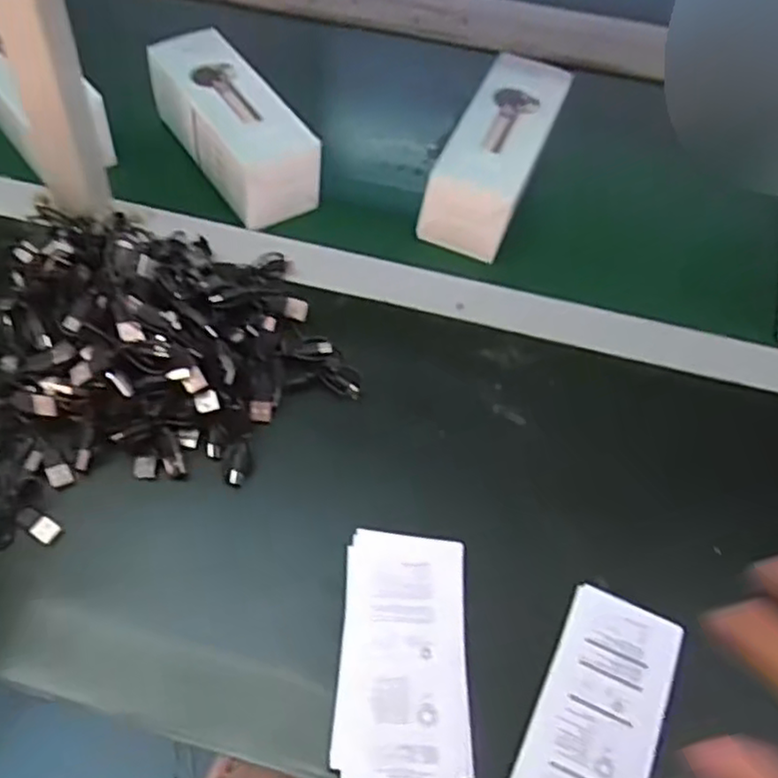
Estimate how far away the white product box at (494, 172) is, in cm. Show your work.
Edges: (530, 59), (447, 250)
True size: about 15.8 cm
Size in the image = sqrt((530 - 447)^2 + (250 - 59)^2) = 208 px
Focal length: about 710 px
Depth = focal length * true size / size in the image = 710 * 15.8 / 208 = 53.9 cm
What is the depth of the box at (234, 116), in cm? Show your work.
Edges: (165, 39), (304, 214)
True size: about 17.2 cm
Size in the image = sqrt((304 - 165)^2 + (214 - 39)^2) = 223 px
Depth = focal length * true size / size in the image = 710 * 17.2 / 223 = 54.8 cm
